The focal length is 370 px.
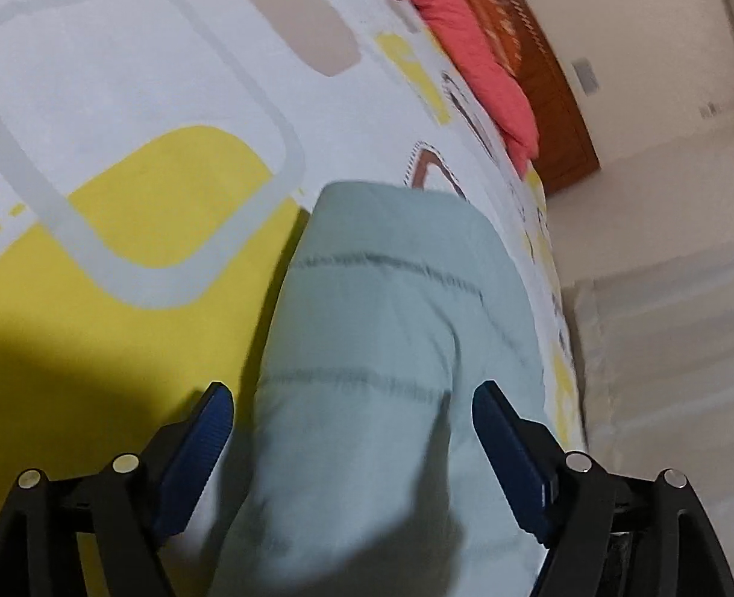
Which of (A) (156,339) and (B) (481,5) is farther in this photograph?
(B) (481,5)

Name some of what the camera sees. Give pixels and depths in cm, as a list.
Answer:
- patterned bedsheet [125, 82]: 11.1 cm
- pale green quilted garment [389, 324]: 12.7 cm

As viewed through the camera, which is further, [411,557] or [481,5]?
[481,5]

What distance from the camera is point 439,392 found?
4.95 inches

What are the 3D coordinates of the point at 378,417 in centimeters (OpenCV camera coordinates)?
(0.4, 3.6, 11.0)

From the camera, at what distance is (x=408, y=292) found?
138 mm

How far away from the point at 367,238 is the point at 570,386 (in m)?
0.92

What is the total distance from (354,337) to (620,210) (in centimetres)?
164.1

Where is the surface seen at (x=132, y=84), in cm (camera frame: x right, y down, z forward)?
(-9.8, -9.0, 11.4)

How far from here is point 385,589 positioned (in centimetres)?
8.3

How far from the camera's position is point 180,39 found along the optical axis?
0.14 metres

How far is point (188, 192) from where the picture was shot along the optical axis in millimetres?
133

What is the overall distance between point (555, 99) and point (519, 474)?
5.856ft

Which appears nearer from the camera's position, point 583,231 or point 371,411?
point 371,411

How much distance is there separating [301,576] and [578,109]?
6.196 ft

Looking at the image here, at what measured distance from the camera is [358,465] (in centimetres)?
10.0

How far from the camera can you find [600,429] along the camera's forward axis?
30.83 inches

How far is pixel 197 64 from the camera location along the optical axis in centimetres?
14.8
